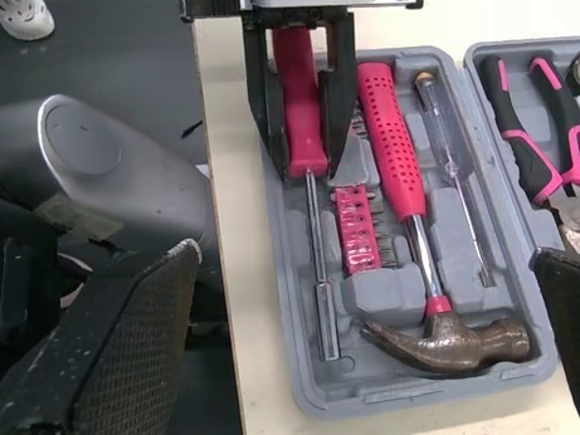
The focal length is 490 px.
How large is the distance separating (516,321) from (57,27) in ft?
4.504

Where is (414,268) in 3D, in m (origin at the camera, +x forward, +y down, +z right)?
(0.230, 0.024, 0.059)

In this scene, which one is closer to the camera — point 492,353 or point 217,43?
point 492,353

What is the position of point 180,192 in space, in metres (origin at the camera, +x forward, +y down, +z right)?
(0.411, -0.020, -0.089)

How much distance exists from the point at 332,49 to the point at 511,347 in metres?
0.155

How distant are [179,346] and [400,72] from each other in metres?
0.241

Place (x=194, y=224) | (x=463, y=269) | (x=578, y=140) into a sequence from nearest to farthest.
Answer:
(x=463, y=269) < (x=578, y=140) < (x=194, y=224)

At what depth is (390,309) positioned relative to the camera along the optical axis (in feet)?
0.723

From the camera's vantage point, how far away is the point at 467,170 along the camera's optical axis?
10.13 inches

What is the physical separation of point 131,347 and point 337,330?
0.167 meters

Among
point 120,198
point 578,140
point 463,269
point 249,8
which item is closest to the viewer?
point 249,8

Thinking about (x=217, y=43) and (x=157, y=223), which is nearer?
(x=217, y=43)

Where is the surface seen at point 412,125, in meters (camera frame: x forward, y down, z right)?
(0.275, -0.052, 0.069)

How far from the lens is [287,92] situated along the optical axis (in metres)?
0.239

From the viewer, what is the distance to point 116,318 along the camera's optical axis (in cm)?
6.8

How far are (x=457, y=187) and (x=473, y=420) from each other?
116mm

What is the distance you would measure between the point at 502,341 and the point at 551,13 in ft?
0.840

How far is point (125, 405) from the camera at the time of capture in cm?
6.8

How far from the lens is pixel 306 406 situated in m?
0.199

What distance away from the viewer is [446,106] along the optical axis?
0.901 feet

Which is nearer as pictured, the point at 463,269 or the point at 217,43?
the point at 463,269

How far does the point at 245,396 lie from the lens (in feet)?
0.737

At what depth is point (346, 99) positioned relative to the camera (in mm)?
223
